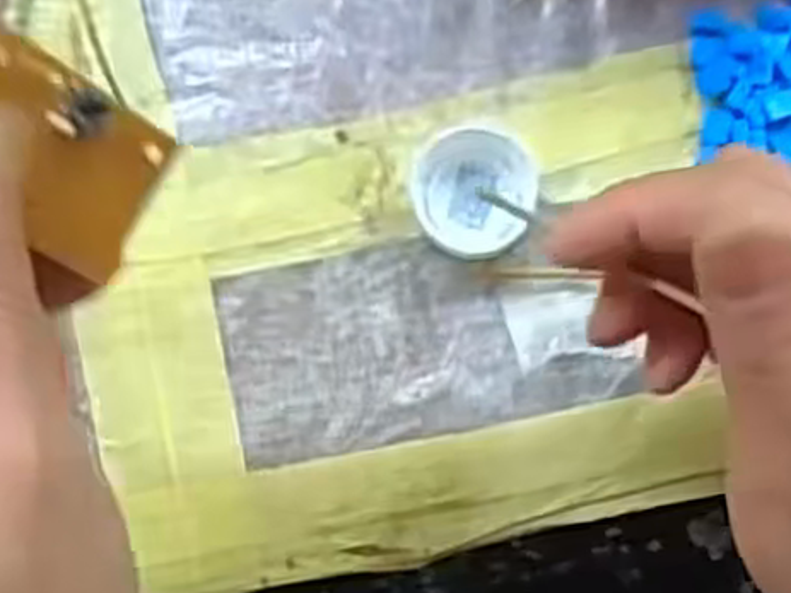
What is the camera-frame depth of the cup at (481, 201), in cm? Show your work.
Edge pixels: (474, 125), (474, 262)
Real size parallel to the image plane ≈ 3.4 cm
Apparent size = 262 − 125 = 137 px
Focal length ≈ 1240 px
Depth = focal length × real size / apparent size = 1240 × 3.4 / 137 = 30.8 cm
